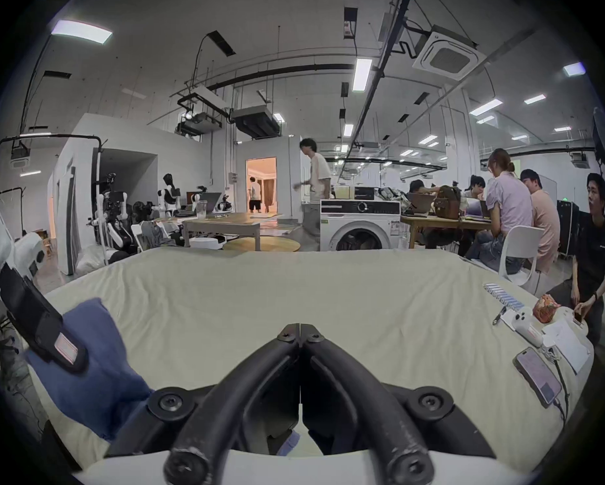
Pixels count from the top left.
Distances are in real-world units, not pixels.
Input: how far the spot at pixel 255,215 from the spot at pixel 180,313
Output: I get 1.070 metres.
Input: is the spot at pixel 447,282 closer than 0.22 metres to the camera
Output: No
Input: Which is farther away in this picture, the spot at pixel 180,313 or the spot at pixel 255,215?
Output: The spot at pixel 255,215, it's more distant.
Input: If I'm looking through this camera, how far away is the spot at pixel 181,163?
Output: It's about 4.428 metres away.
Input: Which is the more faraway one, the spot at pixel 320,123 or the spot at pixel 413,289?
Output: The spot at pixel 320,123 is further.
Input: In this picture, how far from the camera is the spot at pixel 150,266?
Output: Somewhere near 0.714 metres.
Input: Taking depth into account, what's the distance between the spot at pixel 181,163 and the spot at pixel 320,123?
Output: It comes to 5.929 metres.
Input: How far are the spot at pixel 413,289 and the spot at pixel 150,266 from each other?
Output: Roughly 1.111 metres.
